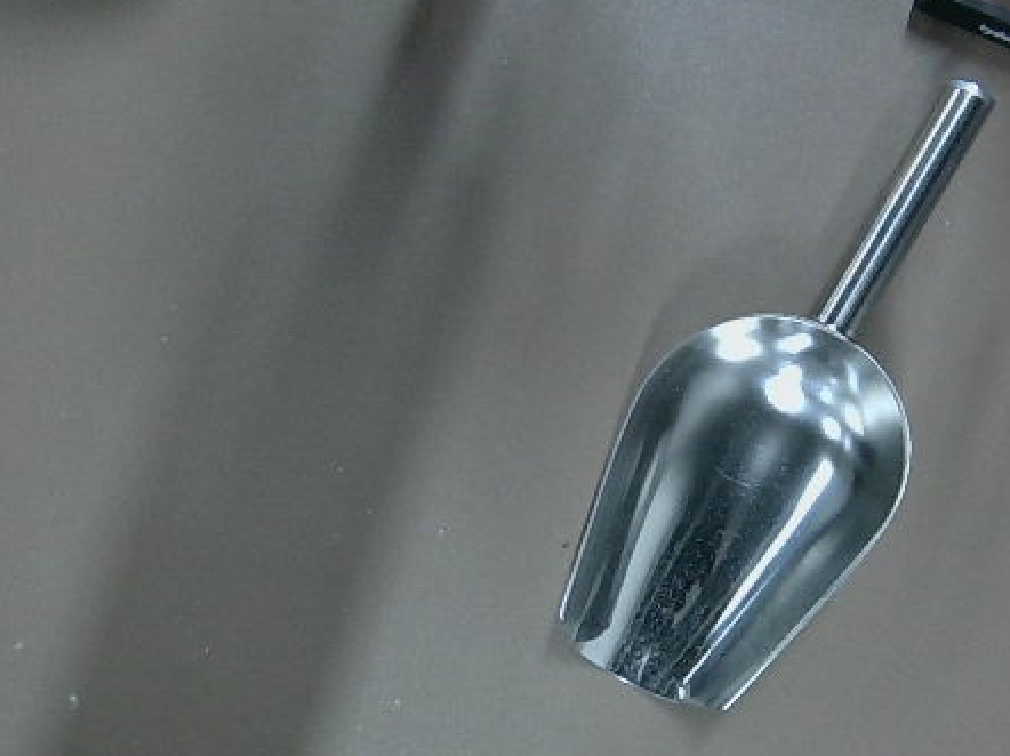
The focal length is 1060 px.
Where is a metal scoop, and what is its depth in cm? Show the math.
Pixel: (750, 485)
Endpoints: (723, 323), (905, 475)
Apparent span = sqrt((905 - 723)^2 + (475 - 323)^2) = 237 px
True span: about 8.1 cm
Distance from the camera = focal length * true span / apparent span = 1060 * 8.1 / 237 = 36.2 cm
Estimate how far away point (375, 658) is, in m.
0.385
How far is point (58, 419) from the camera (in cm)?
37.6
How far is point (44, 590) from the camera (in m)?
0.375
